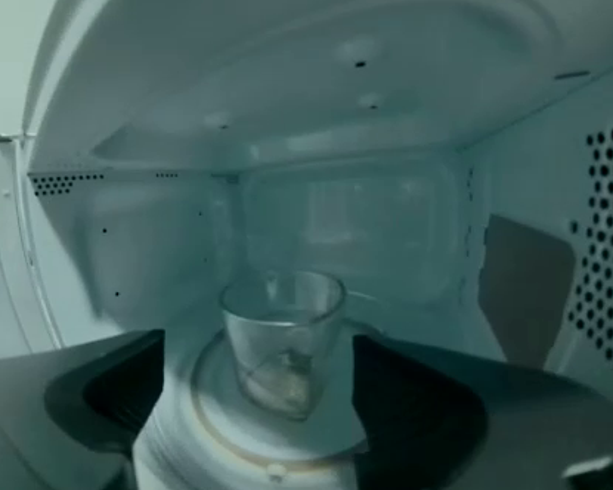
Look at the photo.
Estimate how far from the lens pixel x=71, y=338 is. (Unit: millimetres) About 117 millimetres.
How much farther than pixel x=337, y=62 is pixel x=448, y=219 from the camera, in millimetres? About 158 millimetres.
Depth to pixel x=56, y=207, please. (Unit: millimetres) About 100 millimetres.
